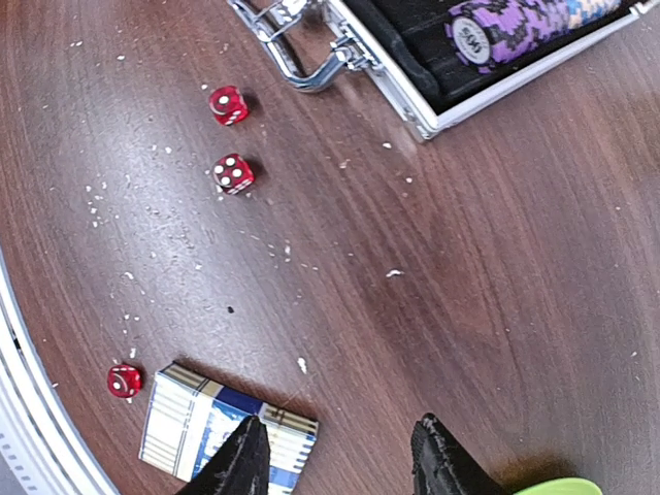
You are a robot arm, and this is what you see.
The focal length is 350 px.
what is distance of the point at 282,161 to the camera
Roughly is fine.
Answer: 0.18m.
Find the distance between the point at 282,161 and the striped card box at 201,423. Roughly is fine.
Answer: 0.15m.
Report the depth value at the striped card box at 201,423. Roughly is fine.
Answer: 0.16m.
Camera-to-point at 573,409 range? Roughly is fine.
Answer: 0.18m.
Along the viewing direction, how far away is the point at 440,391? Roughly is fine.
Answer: 0.18m.
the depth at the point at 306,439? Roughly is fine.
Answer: 0.16m.
